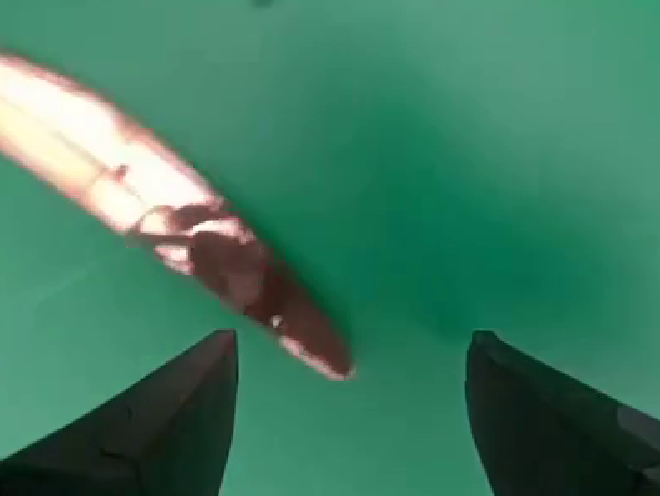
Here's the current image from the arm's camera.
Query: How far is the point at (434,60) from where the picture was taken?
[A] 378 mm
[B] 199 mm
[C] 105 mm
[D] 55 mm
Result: C
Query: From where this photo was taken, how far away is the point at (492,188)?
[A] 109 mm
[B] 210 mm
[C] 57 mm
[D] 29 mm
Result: A
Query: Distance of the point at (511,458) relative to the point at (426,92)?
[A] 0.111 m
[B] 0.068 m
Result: B
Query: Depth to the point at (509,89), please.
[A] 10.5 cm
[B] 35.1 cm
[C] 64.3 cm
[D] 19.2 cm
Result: A
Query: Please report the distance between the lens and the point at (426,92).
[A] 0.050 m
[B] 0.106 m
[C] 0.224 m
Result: B
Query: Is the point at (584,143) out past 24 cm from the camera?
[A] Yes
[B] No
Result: B
